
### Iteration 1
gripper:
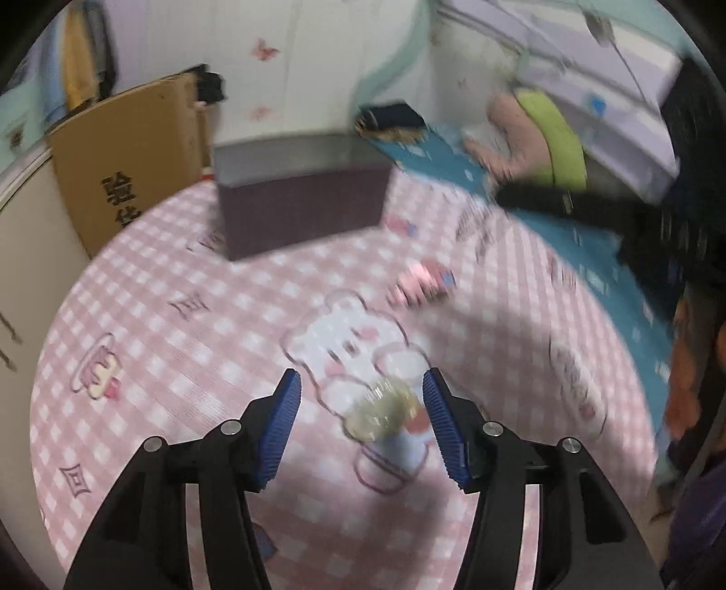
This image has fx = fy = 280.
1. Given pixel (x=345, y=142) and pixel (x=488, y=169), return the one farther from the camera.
pixel (x=488, y=169)
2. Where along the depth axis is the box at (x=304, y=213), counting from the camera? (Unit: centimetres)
20
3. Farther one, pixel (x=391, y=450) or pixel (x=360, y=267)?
pixel (x=360, y=267)
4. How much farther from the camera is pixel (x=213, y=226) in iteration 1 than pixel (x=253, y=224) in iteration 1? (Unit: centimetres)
4

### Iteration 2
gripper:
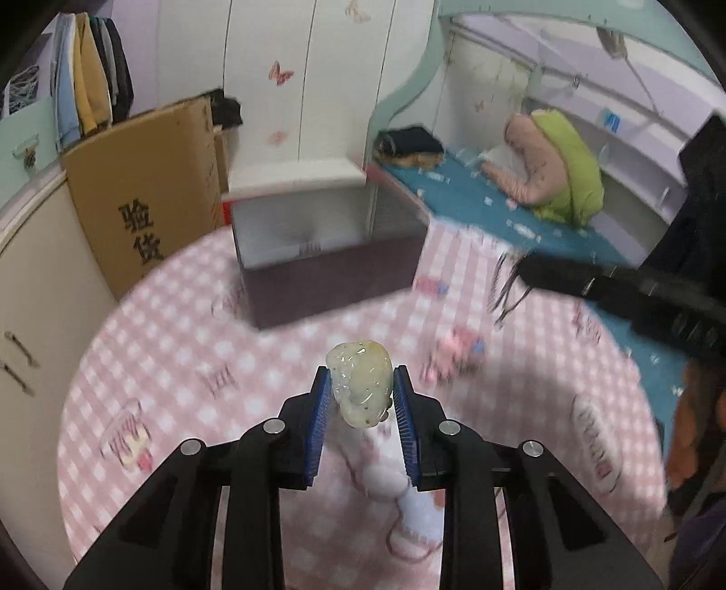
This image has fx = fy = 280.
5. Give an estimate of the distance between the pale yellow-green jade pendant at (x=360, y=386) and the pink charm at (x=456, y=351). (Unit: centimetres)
12
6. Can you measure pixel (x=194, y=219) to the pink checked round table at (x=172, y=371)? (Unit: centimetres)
71
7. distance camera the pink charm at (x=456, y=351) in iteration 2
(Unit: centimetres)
21

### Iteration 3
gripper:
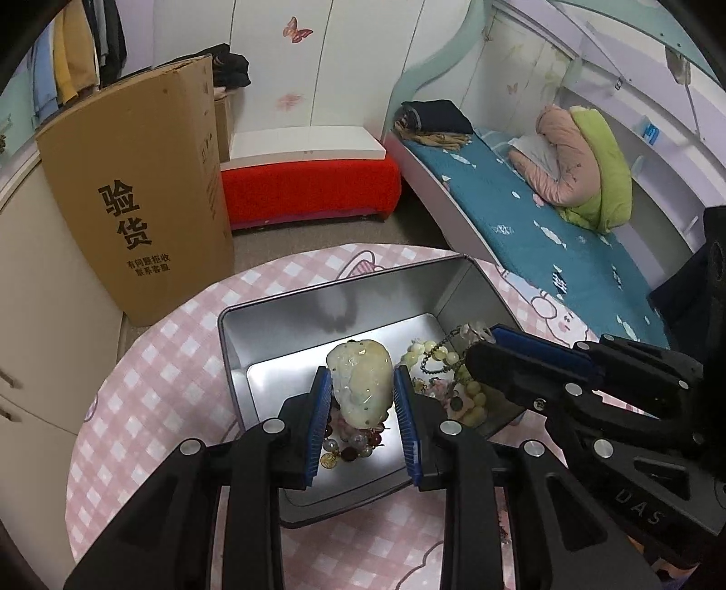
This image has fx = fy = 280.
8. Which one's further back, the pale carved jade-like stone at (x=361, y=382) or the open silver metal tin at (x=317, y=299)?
open silver metal tin
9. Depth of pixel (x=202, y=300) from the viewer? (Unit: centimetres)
19
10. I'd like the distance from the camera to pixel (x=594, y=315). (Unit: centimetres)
70
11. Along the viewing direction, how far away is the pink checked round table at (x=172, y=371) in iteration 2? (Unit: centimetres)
17

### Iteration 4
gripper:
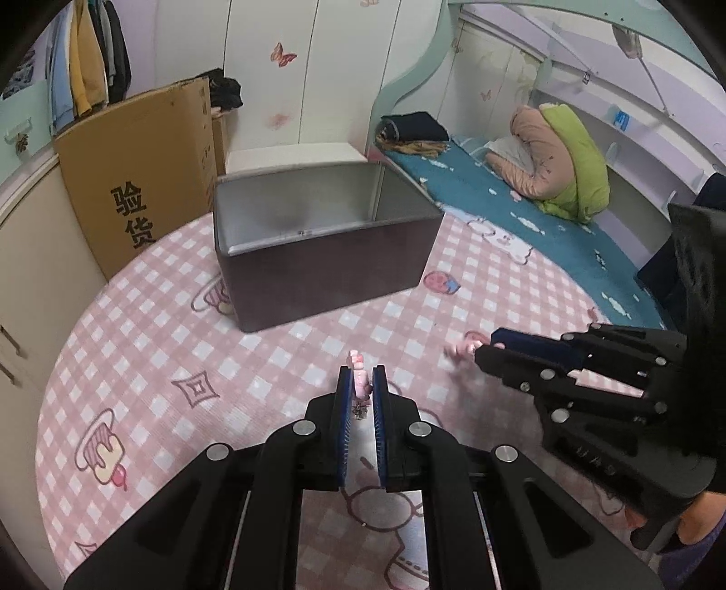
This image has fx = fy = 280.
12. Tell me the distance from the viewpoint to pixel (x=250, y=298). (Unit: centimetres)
15
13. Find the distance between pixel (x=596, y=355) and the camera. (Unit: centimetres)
12
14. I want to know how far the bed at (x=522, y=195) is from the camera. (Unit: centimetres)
119

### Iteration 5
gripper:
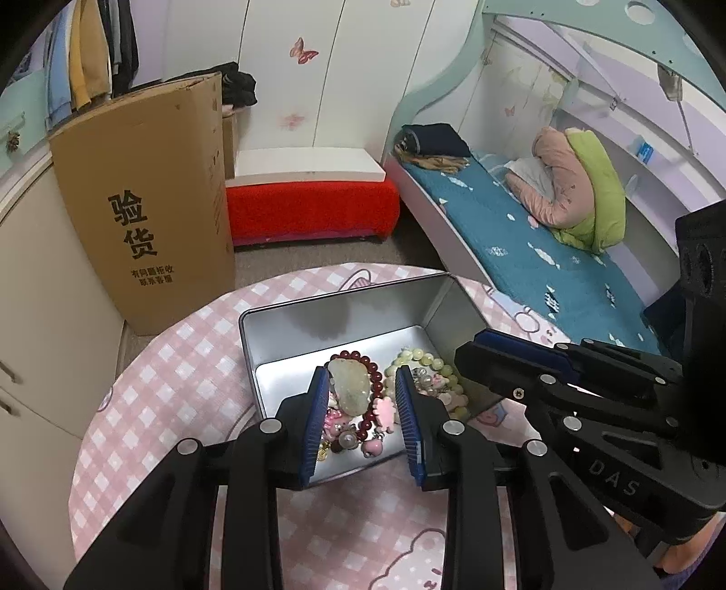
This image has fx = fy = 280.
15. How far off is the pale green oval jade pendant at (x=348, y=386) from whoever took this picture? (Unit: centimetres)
19
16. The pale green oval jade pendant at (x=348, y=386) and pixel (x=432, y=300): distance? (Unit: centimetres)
9

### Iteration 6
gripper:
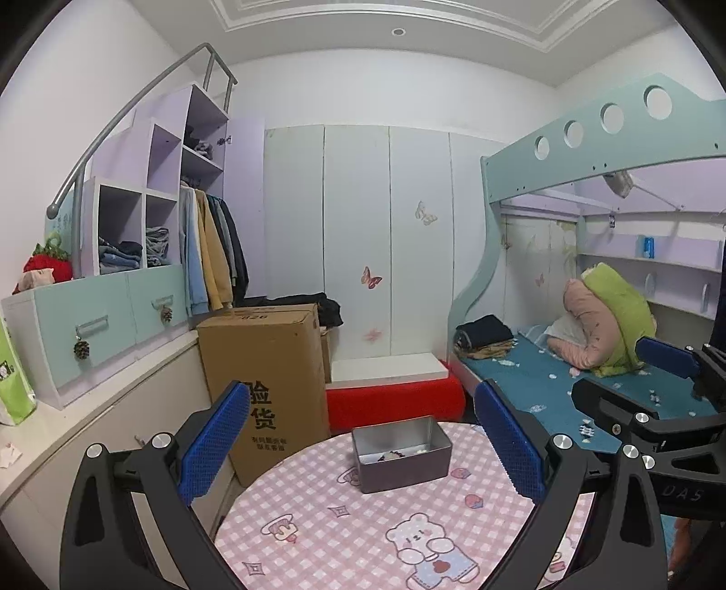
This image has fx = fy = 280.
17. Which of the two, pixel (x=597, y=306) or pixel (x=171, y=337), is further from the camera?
pixel (x=597, y=306)
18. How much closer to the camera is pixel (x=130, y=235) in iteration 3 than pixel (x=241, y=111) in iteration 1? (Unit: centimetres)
53
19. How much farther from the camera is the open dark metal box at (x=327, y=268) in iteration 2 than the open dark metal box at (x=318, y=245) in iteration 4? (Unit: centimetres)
4
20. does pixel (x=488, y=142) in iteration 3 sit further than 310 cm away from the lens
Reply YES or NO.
NO
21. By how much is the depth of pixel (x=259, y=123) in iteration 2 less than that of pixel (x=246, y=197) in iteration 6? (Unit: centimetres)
34
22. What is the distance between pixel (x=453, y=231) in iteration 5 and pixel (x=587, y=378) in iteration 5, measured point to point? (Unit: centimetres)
93
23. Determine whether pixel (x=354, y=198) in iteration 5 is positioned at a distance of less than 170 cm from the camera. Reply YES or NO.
YES
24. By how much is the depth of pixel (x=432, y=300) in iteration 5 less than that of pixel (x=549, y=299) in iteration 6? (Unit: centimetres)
158
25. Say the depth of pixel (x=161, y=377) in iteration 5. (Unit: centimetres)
17
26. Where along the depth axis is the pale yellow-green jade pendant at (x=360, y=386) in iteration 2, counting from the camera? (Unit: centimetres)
12
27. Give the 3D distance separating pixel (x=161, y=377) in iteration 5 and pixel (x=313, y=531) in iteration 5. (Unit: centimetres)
15
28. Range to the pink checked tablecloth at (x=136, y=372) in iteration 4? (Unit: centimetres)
14
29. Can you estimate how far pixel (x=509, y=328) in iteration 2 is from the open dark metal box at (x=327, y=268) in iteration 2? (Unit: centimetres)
18
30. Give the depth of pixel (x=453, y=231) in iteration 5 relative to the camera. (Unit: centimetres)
96
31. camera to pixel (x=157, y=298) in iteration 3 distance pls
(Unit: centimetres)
77
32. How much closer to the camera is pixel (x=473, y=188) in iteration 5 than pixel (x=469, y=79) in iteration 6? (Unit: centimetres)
31
